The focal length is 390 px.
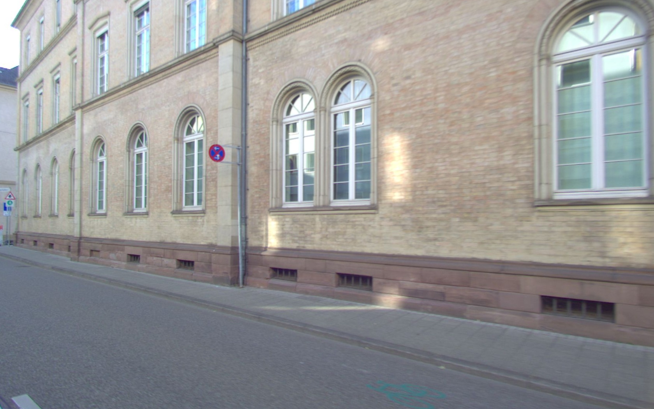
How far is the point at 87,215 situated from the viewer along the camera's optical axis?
46.7ft

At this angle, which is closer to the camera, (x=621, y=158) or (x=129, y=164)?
(x=621, y=158)

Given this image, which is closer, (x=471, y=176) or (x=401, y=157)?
(x=471, y=176)

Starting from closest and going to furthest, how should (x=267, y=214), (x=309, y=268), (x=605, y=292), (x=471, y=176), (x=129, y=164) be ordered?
(x=605, y=292)
(x=471, y=176)
(x=309, y=268)
(x=267, y=214)
(x=129, y=164)

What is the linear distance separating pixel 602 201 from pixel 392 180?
3.04 m

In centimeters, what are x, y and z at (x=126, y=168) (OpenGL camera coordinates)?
(-663, 116, -1253)

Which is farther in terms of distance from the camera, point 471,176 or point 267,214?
point 267,214

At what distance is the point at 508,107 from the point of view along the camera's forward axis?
603cm

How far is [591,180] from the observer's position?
5.95 metres

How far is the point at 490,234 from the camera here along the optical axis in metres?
6.08

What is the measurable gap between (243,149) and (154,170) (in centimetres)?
386

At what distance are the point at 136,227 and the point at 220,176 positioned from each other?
459cm

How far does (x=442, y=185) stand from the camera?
21.4 feet

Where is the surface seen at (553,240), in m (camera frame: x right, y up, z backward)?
(3.15, -0.49, -5.59)

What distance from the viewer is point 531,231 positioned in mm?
5770

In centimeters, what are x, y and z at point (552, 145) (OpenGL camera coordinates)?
(318, 81, -572)

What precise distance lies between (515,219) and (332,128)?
13.0 ft

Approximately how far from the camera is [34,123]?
2085 cm

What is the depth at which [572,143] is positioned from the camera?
240 inches

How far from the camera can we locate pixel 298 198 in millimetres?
8808

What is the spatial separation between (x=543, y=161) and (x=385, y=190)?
2.49 meters

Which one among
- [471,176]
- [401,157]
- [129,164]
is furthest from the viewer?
[129,164]

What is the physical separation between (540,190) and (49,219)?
20.9 m
